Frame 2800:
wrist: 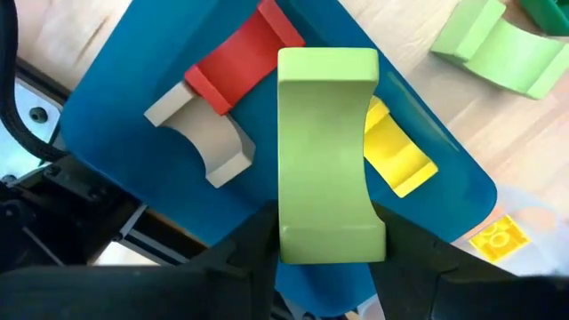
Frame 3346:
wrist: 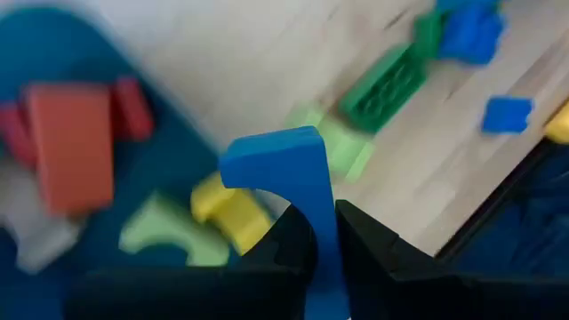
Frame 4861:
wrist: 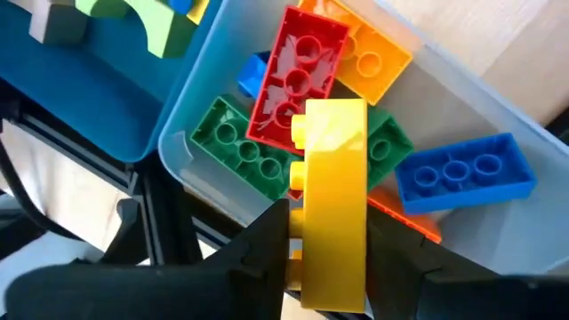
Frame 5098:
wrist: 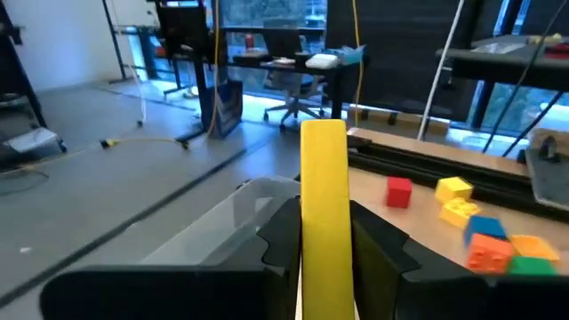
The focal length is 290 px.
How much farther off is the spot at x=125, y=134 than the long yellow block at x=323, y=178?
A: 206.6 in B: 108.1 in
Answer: B: 108.1 in
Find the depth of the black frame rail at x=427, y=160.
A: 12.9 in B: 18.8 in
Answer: B: 18.8 in
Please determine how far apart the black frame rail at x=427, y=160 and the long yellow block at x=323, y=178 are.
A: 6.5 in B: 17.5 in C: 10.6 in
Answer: B: 17.5 in
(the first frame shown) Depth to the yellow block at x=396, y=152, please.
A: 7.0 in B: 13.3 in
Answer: A: 7.0 in
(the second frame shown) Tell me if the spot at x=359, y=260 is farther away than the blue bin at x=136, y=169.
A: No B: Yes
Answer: A: No
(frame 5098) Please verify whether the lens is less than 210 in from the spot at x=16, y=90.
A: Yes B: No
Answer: A: Yes
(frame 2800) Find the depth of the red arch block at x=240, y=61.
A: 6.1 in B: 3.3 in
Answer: A: 6.1 in
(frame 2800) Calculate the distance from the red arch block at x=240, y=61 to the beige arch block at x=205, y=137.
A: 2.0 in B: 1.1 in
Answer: A: 2.0 in
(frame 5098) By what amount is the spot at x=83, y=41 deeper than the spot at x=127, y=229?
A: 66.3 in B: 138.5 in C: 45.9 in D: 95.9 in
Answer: D: 95.9 in
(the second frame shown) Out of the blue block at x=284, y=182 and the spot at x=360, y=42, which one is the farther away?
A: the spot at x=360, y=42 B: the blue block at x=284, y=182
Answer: A: the spot at x=360, y=42
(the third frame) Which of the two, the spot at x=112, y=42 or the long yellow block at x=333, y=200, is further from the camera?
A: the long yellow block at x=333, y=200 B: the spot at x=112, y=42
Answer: B: the spot at x=112, y=42
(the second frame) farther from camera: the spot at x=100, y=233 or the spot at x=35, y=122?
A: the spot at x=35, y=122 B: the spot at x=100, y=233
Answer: B: the spot at x=100, y=233
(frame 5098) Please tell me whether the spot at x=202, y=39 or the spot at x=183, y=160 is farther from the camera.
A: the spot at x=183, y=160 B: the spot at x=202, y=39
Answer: A: the spot at x=183, y=160
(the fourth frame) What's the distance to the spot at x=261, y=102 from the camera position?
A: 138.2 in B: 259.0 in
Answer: A: 138.2 in
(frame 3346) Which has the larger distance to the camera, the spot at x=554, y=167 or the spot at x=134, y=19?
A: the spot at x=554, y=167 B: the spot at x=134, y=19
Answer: A: the spot at x=554, y=167
